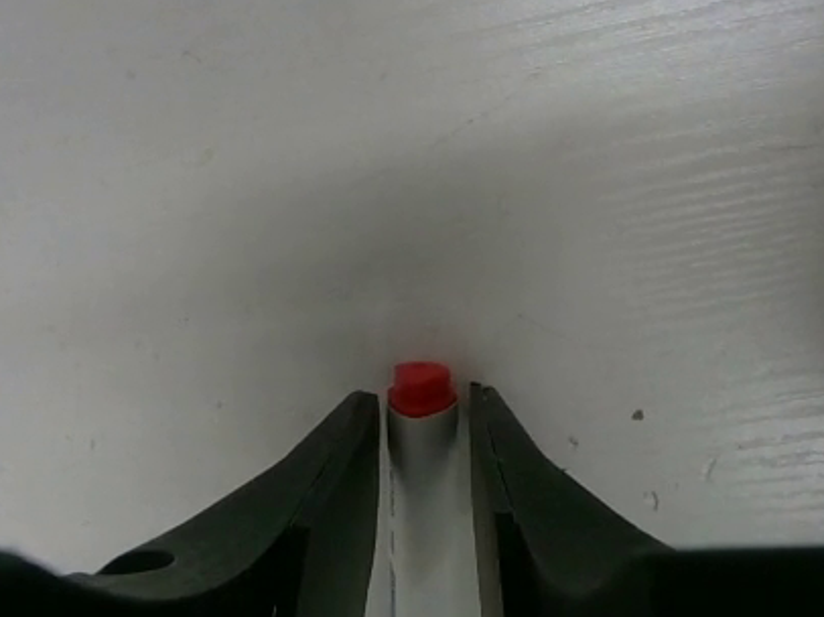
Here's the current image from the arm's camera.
depth reading for the pink-topped marker at (419, 417)	15 cm
